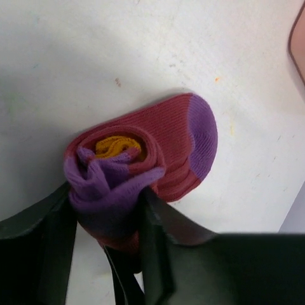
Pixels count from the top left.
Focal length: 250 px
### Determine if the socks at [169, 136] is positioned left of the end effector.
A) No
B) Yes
A

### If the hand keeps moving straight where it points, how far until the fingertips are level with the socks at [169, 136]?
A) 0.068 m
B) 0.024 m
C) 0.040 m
C

